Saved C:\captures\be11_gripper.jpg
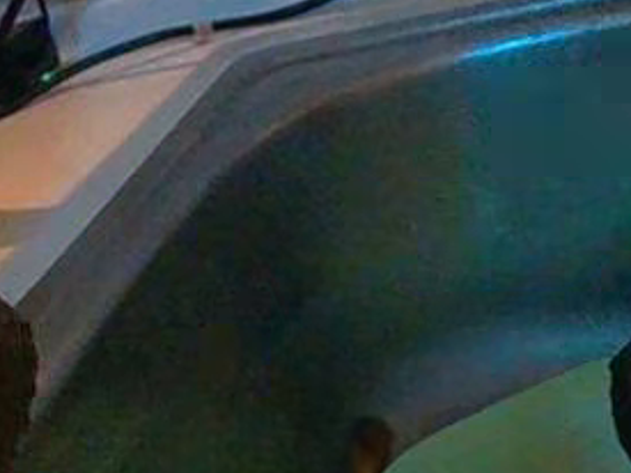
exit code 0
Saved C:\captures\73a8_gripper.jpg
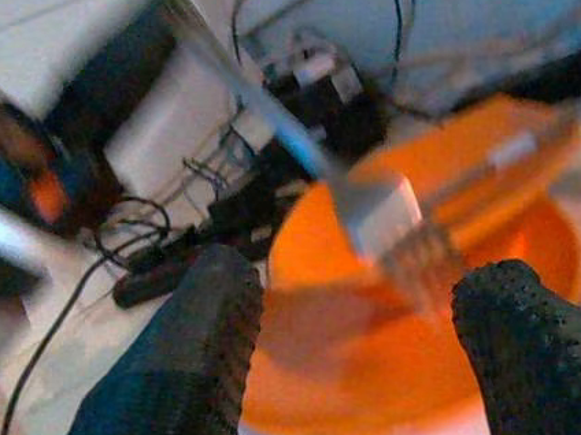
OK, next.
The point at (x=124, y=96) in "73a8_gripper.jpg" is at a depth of 23.7 centimeters.
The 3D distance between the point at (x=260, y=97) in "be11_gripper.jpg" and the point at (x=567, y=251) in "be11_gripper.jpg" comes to 15.4 centimeters.
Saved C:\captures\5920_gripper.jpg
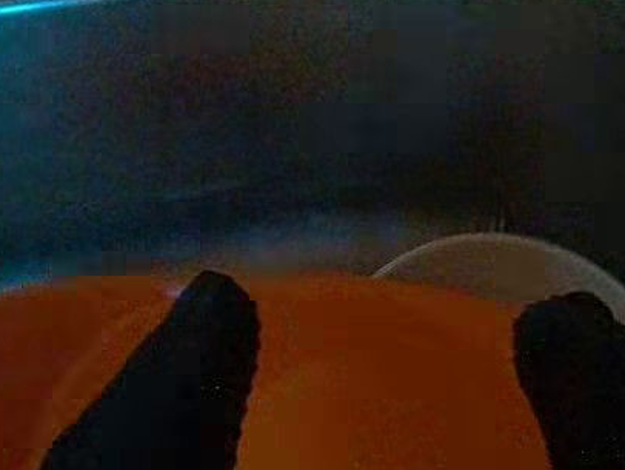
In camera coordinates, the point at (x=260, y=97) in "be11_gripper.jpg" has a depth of 41.8 centimeters.
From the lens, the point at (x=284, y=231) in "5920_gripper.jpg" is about 36.8 centimeters away.
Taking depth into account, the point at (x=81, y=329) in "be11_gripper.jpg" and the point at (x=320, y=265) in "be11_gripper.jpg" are 13.9 centimeters apart.
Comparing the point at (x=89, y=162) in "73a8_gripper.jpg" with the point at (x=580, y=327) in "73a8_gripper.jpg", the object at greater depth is the point at (x=89, y=162) in "73a8_gripper.jpg".
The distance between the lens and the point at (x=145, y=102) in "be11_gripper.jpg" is 46.4 centimeters.
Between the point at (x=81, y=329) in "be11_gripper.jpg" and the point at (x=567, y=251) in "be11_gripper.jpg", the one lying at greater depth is the point at (x=567, y=251) in "be11_gripper.jpg".
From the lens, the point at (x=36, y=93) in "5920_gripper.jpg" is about 30.2 centimeters away.
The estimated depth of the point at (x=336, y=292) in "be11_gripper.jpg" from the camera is 40.6 centimeters.
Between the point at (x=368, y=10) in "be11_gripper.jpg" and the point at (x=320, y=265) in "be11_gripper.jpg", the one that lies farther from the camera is the point at (x=368, y=10) in "be11_gripper.jpg".
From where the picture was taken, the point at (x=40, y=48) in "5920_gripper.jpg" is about 29.4 centimeters away.
